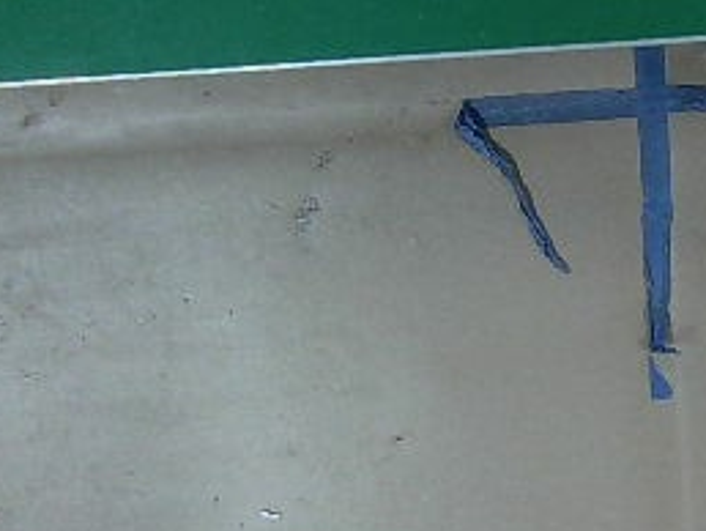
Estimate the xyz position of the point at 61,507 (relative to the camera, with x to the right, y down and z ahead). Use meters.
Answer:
(-0.101, 0.085, 0.467)

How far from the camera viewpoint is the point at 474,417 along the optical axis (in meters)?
0.438

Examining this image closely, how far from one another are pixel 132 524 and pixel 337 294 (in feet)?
0.364

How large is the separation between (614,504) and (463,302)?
0.089 metres

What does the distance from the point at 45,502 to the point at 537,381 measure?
178mm

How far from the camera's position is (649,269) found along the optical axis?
422 mm

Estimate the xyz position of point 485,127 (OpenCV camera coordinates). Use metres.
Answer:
(0.044, -0.046, 0.424)

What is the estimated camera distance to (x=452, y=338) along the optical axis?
0.436 metres

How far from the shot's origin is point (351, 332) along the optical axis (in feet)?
1.448

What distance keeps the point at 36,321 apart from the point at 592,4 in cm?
22.5

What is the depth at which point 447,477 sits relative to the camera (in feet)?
1.453

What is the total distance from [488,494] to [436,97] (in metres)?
0.138

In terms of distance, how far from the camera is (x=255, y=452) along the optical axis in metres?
0.453

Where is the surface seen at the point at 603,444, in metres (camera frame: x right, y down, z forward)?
(0.086, 0.062, 0.432)

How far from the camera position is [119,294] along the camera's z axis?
0.452 metres

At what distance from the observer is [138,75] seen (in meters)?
0.367

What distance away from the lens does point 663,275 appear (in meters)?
0.421

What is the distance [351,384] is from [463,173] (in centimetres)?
8.3
